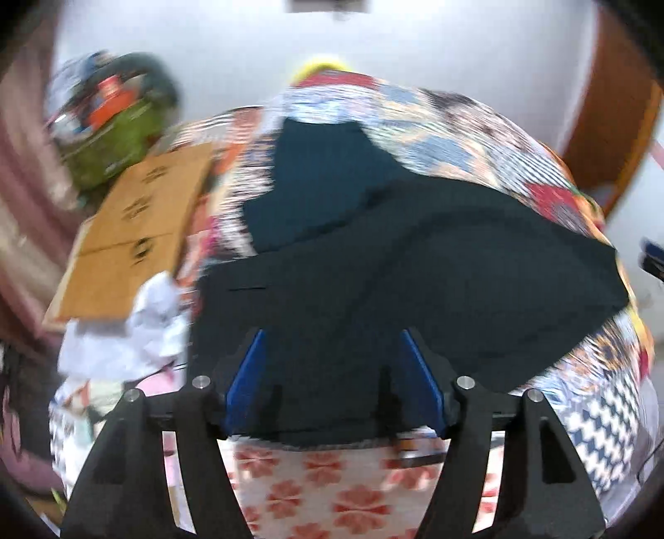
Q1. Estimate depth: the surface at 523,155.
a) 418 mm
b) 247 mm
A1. a)

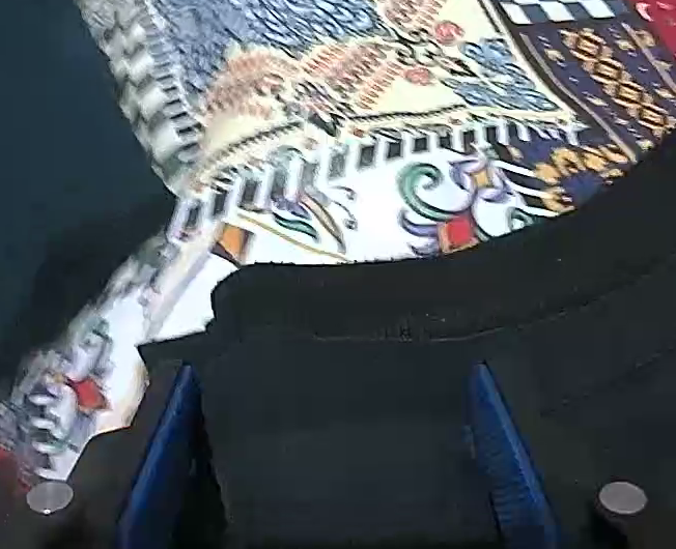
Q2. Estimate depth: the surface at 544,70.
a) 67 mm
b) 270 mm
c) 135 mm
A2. b)

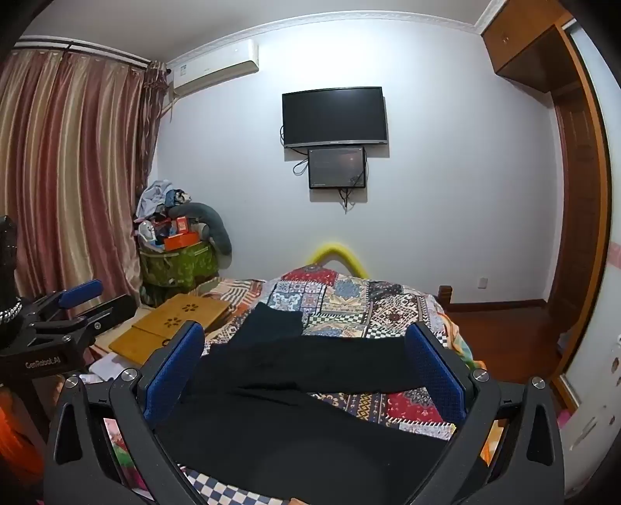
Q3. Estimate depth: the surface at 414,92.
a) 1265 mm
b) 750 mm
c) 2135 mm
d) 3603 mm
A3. a)

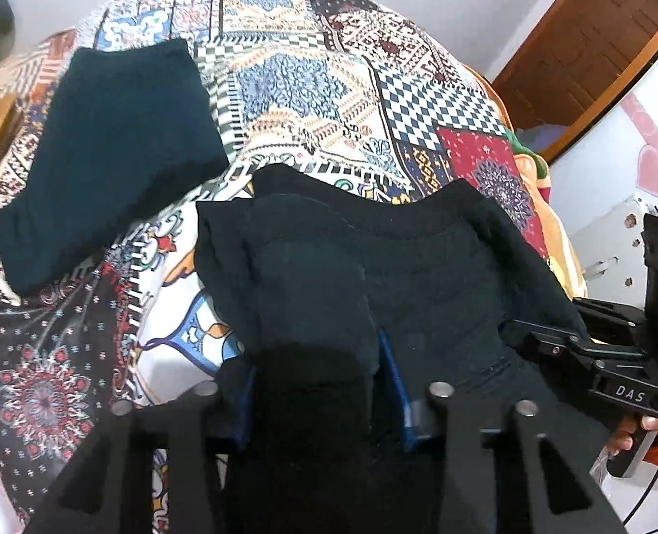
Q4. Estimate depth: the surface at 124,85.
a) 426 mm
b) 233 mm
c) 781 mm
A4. b)

